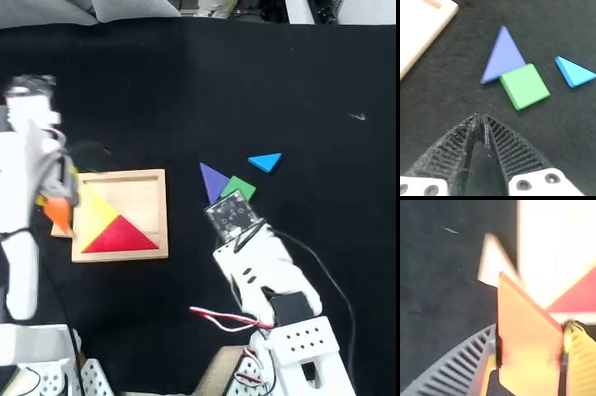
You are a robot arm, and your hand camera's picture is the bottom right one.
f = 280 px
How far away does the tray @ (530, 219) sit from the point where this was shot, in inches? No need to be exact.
7 inches
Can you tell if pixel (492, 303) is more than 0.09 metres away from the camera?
yep
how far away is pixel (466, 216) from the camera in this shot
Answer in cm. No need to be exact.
18 centimetres
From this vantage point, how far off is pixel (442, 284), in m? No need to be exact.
0.20 metres
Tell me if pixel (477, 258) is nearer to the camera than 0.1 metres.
nope
